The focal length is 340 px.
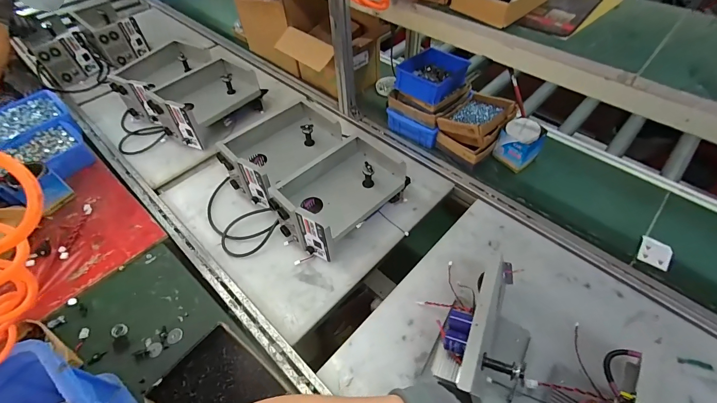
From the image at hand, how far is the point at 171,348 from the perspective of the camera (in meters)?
0.69

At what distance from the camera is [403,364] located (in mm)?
667

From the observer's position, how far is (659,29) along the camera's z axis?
22.81 inches

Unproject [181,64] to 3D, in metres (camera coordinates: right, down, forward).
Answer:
(-0.605, -0.469, 1.162)

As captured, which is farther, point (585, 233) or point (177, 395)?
point (585, 233)

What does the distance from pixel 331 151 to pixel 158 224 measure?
0.49 metres

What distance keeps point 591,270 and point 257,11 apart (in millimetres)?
1270

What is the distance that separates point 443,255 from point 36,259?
970 millimetres

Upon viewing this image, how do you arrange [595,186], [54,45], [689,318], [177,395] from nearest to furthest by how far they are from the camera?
[177,395]
[689,318]
[595,186]
[54,45]

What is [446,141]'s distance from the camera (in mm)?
972

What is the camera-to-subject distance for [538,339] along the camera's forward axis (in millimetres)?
670

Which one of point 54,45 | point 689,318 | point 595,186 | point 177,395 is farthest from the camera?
point 54,45

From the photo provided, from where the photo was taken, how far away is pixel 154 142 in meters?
1.09

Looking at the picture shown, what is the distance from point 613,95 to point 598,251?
37.9 centimetres

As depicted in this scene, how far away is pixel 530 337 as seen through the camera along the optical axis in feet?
2.21

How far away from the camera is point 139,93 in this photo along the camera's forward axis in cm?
105.4

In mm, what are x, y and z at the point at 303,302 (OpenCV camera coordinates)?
(-120, 220, 737)

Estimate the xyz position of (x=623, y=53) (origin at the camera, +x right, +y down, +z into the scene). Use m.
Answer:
(0.451, -0.252, 0.578)

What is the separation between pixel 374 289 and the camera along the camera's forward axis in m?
0.98

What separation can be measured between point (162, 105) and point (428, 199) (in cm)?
79.3

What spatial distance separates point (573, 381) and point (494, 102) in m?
0.73

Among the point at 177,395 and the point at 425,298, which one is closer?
the point at 177,395
